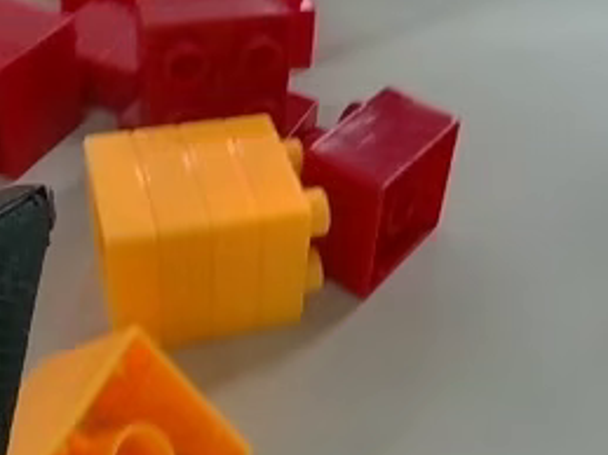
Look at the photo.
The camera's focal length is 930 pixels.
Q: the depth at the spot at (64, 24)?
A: Depth: 21.2 centimetres.
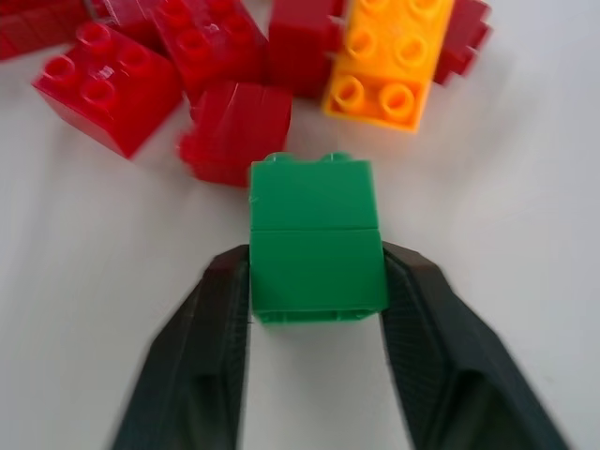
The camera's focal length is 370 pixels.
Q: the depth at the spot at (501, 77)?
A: Depth: 15.5 centimetres.
